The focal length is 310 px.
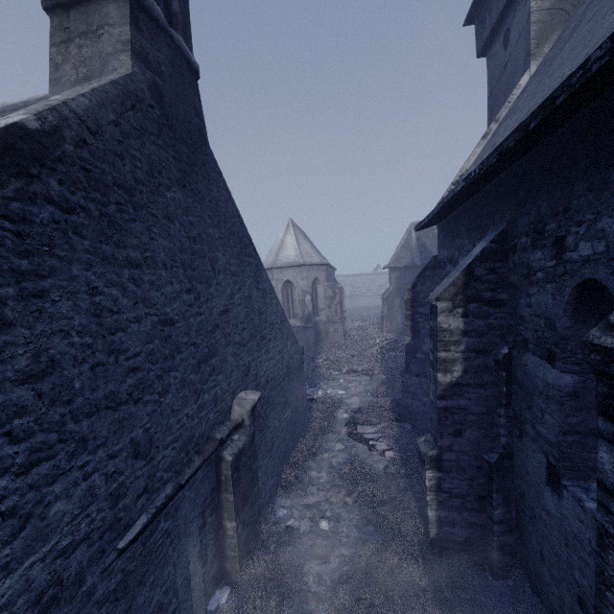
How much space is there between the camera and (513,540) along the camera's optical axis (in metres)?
5.49

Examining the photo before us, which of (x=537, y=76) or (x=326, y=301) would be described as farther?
(x=326, y=301)

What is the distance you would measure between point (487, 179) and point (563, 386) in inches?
143

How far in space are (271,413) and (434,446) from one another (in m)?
4.19

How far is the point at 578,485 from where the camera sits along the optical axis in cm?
396

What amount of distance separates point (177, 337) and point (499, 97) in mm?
12954

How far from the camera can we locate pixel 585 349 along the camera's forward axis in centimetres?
192

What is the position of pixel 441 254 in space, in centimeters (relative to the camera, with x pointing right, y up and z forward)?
(416, 161, 947)

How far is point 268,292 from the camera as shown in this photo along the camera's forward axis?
8.53 meters

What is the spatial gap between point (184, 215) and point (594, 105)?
531 cm

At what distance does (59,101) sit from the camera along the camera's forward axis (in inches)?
118

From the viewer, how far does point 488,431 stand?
5496 millimetres

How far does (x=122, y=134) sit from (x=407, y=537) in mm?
8310

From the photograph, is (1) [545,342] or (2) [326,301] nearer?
(1) [545,342]

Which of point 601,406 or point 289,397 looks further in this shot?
point 289,397

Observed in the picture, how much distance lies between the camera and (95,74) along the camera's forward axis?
416 cm

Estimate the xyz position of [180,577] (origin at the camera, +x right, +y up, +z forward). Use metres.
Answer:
(-1.76, -3.76, 4.27)

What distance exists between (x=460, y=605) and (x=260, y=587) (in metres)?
3.16

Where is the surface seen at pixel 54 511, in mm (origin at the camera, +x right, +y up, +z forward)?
(-2083, -1688, 2529)

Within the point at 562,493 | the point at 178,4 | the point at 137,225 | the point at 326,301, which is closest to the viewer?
the point at 137,225

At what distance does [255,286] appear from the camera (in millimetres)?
7703

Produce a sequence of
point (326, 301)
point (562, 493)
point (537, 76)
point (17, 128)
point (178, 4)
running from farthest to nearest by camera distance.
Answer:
point (326, 301), point (537, 76), point (178, 4), point (562, 493), point (17, 128)

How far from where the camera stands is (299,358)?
1131 cm
